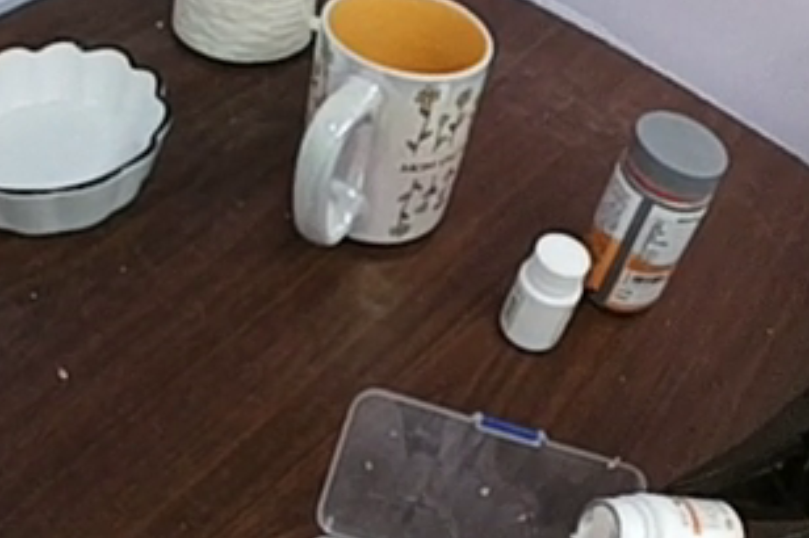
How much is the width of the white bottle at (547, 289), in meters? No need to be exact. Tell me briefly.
Around 0.03 metres, I'd say.
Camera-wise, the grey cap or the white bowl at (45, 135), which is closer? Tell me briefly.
The grey cap is in front.
